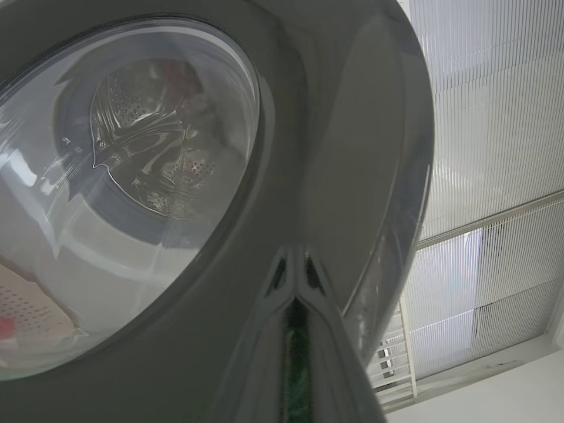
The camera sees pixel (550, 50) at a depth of 1.181 m.
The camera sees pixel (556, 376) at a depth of 1.613 m.
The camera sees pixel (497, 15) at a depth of 1.148 m.
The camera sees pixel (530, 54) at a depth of 1.193 m.
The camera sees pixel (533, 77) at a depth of 1.231 m.
